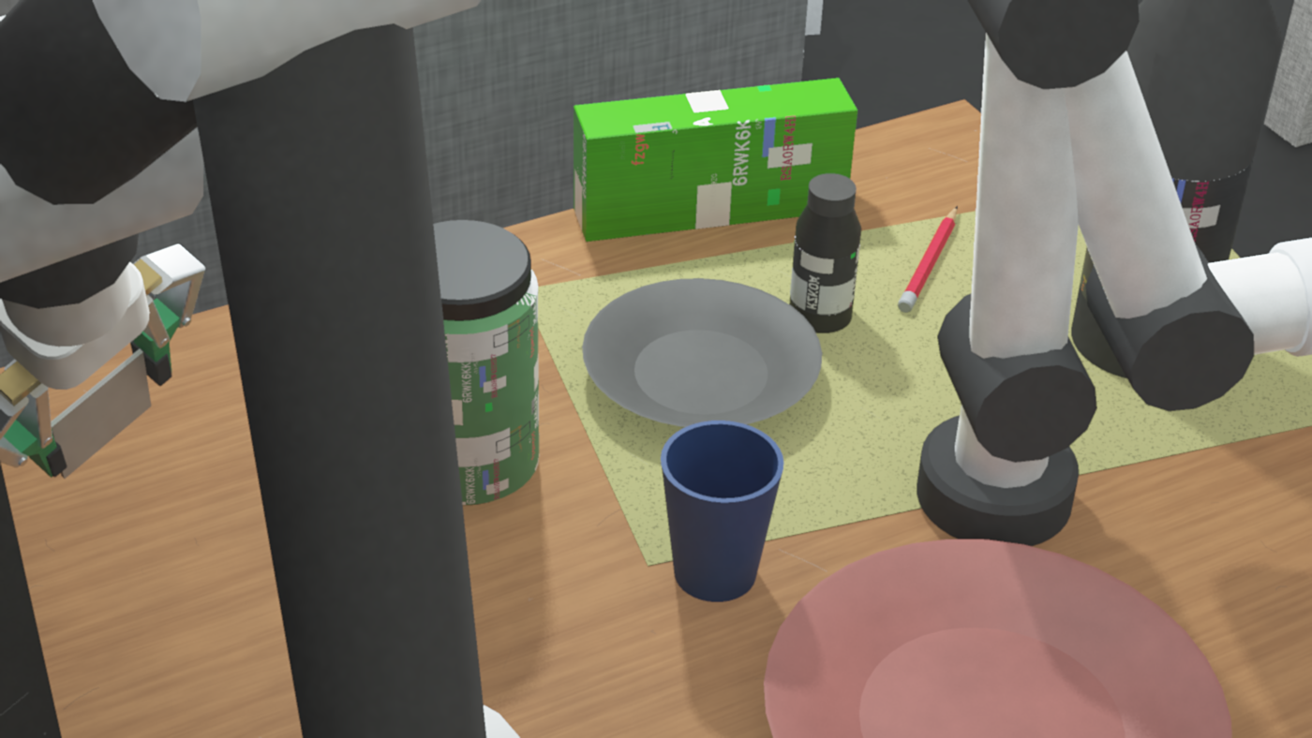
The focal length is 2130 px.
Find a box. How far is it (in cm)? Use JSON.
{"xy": [707, 156], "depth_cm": 144.8}
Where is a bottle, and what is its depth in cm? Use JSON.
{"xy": [827, 254], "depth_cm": 135.6}
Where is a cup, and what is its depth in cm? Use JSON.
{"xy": [719, 527], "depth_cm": 115.6}
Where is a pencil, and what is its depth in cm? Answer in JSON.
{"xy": [927, 262], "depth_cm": 144.5}
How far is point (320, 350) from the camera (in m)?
0.72
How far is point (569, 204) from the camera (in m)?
1.83
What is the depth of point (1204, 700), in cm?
113.1
